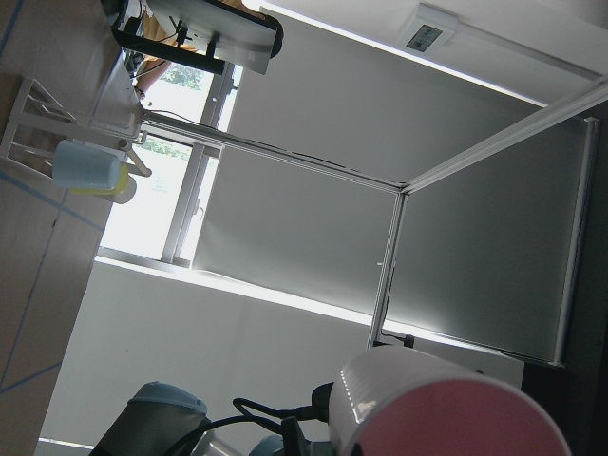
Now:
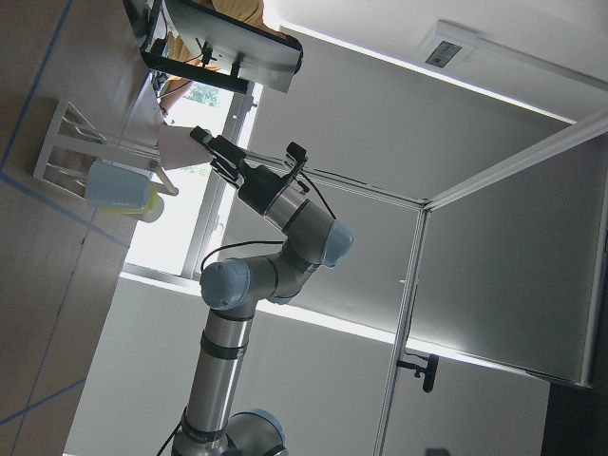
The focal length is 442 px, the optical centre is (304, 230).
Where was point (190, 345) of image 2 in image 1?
[169, 330]
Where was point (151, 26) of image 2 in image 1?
[124, 3]
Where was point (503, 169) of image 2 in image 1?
[478, 152]
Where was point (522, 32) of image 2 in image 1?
[502, 17]
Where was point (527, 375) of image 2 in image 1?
[502, 355]
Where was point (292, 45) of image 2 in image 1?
[269, 24]
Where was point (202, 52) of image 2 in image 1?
[177, 31]
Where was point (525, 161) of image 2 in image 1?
[498, 144]
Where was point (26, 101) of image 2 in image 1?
out of view
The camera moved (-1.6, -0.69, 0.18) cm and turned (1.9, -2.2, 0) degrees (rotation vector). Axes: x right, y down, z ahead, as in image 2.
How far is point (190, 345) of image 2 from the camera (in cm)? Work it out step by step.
Match in image 1: (169, 330)
Lens distortion: small
With the camera's turn undone = (169, 330) rotated by (-1.9, 2.2, 0) degrees = (186, 344)
Disparity in x = 186 - 190 = -4 px, too small to triangulate
Depth by eye ≈ 247.2 cm
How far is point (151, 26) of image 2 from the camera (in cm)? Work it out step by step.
Match in image 1: (124, 3)
Lens distortion: small
With the camera's turn undone = (124, 3) rotated by (-1.9, 2.2, 0) degrees = (146, 24)
Disparity in x = 146 - 151 = -5 px, too small to triangulate
Depth by eye ≈ 116.9 cm
